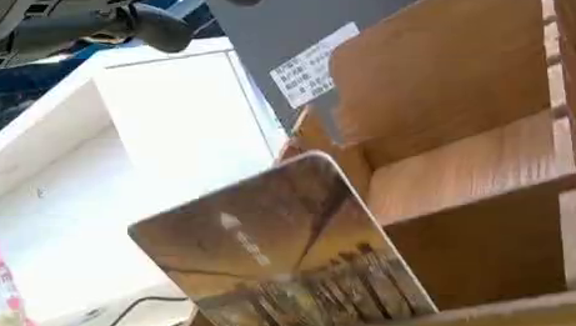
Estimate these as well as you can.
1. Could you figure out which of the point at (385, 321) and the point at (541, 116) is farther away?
the point at (541, 116)
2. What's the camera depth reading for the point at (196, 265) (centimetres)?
11.8 cm
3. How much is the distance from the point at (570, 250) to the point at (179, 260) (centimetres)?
7.8 cm
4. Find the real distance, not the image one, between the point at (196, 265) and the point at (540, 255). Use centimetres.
7.5 cm
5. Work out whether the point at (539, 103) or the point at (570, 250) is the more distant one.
the point at (539, 103)
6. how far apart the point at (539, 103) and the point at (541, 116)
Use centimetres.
0.6 cm
